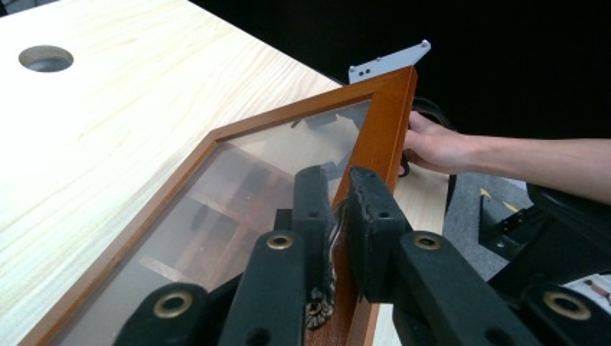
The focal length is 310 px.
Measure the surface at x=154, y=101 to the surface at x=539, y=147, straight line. Approx. 0.452 m.
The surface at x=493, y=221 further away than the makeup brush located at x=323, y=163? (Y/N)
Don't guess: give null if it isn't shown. null
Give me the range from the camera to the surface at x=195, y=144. Approx. 0.362 m.
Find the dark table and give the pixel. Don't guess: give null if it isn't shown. null
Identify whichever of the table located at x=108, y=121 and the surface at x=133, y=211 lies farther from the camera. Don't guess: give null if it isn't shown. The table located at x=108, y=121.
